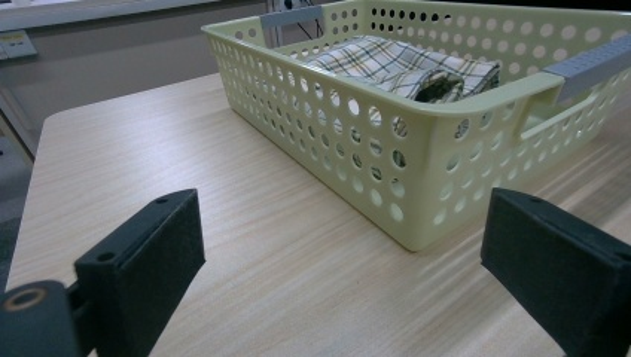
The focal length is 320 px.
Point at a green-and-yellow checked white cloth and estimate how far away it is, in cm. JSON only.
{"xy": [393, 70], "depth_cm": 29.6}
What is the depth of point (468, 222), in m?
0.18
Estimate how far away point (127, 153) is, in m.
0.28
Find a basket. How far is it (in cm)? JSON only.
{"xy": [481, 142], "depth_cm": 14.3}
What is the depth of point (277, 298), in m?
0.15
